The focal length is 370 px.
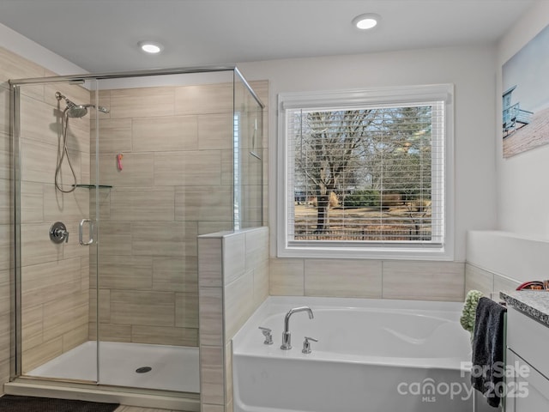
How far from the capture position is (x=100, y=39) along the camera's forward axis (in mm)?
2658

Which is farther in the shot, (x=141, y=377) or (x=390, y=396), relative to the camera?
(x=141, y=377)

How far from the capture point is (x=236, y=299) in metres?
2.17

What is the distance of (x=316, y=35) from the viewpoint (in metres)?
2.61

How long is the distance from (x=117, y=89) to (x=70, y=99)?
0.35 meters

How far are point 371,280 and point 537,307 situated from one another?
1895 millimetres

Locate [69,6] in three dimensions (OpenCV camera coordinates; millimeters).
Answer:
(-1236, -1199, 2213)

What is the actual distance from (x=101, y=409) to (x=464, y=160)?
3.01 m

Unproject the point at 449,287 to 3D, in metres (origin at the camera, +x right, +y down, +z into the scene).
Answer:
(1.35, 0.63, 2.82)

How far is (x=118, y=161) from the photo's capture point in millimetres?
2488

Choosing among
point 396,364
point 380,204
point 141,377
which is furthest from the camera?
point 380,204

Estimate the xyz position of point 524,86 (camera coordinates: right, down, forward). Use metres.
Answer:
(1.54, -0.74, 2.27)

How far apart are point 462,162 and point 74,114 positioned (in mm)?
2827

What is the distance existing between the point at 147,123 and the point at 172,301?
4.05 ft

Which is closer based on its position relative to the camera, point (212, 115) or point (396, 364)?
point (396, 364)

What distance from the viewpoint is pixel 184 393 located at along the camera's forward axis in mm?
2312

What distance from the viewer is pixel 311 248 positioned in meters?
3.02

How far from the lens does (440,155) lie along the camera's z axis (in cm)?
286

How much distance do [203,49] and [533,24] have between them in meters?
2.20

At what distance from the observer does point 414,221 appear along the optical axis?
9.58 feet

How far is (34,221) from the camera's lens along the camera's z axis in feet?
8.27

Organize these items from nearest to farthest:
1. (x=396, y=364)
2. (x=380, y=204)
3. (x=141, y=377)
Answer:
(x=396, y=364) → (x=141, y=377) → (x=380, y=204)

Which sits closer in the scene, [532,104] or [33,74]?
[532,104]
